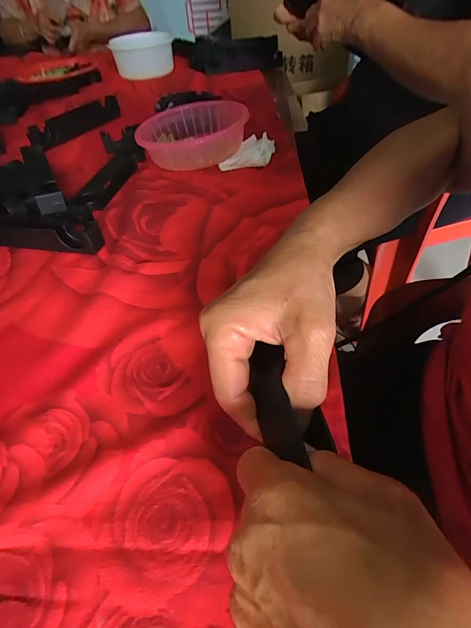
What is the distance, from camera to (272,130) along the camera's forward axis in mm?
691

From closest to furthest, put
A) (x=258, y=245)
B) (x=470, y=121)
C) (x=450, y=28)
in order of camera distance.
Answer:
(x=470, y=121) < (x=258, y=245) < (x=450, y=28)

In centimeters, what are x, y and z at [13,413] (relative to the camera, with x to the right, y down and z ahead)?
(-16.8, 7.6, 26.6)

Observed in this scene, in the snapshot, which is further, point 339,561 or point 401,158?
point 401,158

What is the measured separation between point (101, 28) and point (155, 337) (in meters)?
1.240

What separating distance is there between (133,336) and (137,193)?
0.262 meters

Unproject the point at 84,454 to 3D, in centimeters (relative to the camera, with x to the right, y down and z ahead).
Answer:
(-10.4, 9.7, 24.2)

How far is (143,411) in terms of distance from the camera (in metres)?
0.263

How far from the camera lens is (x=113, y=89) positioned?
0.866 m

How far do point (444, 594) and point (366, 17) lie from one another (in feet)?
2.209

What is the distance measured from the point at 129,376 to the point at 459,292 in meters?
0.318

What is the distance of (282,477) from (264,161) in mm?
477

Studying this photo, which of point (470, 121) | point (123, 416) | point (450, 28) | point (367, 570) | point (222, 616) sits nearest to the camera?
point (367, 570)

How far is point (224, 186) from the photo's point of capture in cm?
49.2

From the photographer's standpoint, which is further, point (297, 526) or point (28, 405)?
point (28, 405)

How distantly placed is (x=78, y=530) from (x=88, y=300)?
203 millimetres

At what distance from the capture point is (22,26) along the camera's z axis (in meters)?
1.067

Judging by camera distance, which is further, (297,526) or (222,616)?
(222,616)

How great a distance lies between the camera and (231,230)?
42.0cm

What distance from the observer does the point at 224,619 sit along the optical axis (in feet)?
0.585

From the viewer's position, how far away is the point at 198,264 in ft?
1.228

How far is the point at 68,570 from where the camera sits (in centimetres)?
19.6

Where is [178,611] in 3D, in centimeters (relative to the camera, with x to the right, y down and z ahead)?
(-3.0, 15.6, 18.1)
